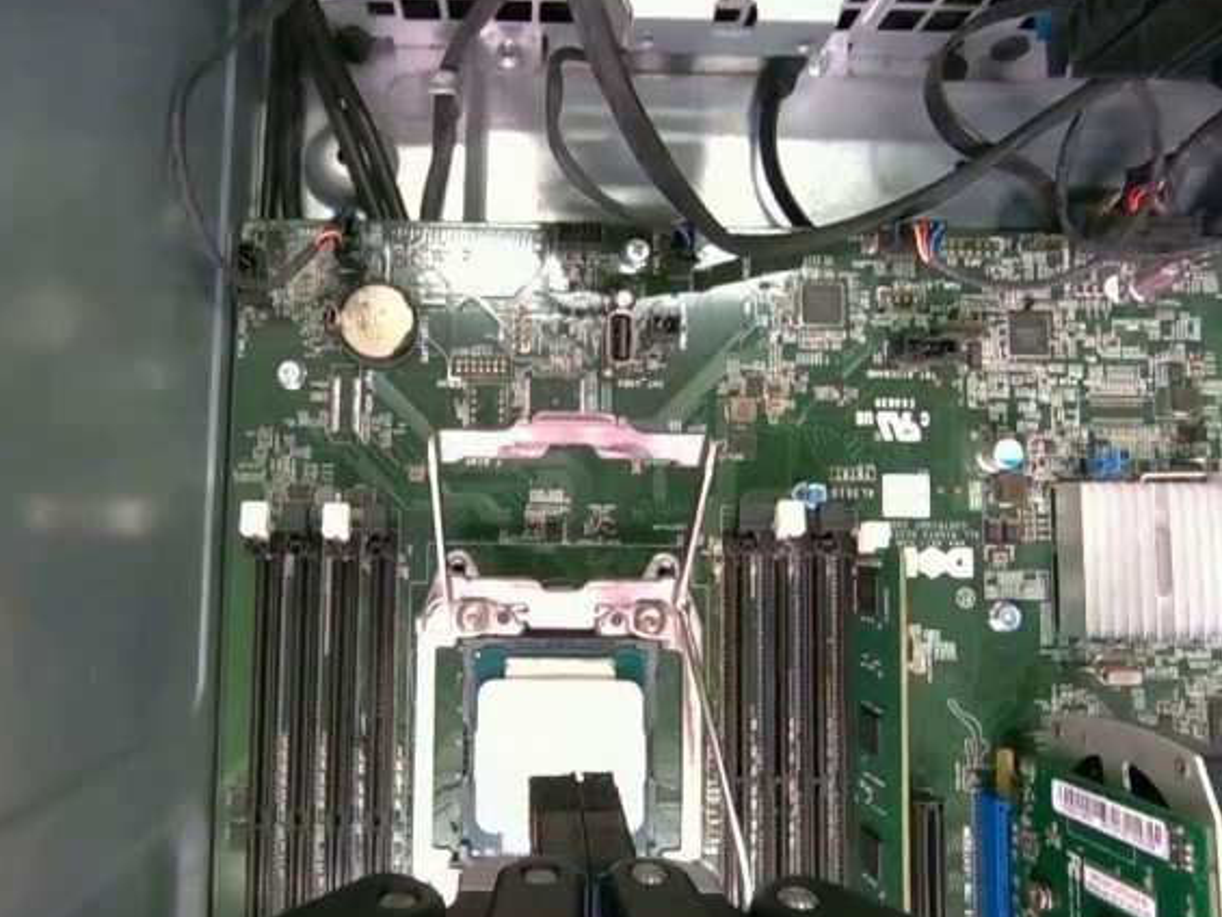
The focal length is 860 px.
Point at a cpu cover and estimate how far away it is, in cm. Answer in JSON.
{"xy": [554, 617], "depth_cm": 22.4}
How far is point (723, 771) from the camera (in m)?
0.224
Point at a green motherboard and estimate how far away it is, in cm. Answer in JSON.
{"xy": [554, 373], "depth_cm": 23.5}
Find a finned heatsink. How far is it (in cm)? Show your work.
Location: (1138, 563)
Endpoints: (1139, 483), (1139, 641)
Apparent span = 641 - 483 = 158 px
Actual span ≈ 4.2 cm
Distance from the camera = focal length × actual span / apparent span = 860 × 4.2 / 158 = 22.9 cm
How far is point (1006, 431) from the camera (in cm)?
23.5
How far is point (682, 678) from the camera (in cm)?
22.6
